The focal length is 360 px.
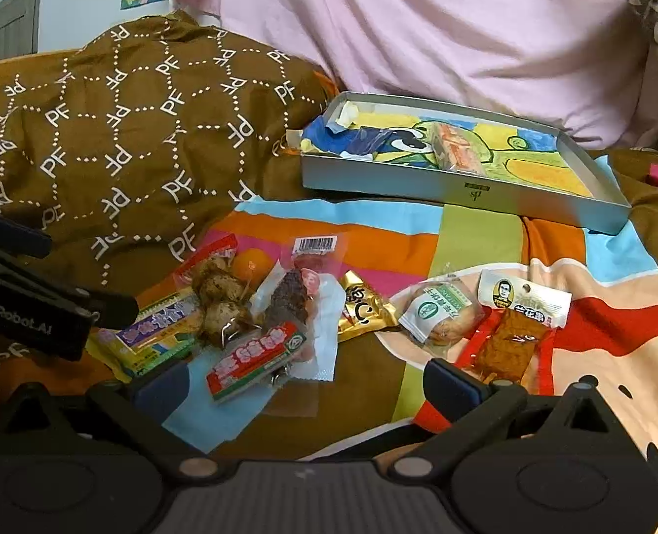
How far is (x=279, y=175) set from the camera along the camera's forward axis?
0.403 metres

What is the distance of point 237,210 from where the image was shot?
0.352 meters

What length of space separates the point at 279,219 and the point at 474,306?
187 millimetres

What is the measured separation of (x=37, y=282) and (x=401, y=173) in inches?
11.42

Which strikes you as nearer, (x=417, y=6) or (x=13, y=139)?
(x=13, y=139)

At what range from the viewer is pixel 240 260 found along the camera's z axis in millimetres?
268

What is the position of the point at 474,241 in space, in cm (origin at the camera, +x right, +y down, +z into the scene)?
(12.6, -2.2, 30.1)

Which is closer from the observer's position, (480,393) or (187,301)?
(480,393)

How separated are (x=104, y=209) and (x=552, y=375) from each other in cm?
38.7

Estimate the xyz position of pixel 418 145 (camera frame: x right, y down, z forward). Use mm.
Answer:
(114, -153, 437)

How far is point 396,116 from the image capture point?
0.509 metres

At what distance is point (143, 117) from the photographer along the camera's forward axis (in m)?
0.364

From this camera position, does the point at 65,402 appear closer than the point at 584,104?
Yes

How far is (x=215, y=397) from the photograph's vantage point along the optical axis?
18.3cm

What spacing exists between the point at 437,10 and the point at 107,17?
81.3 centimetres

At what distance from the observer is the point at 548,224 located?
311mm

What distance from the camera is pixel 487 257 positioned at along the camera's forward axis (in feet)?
0.951
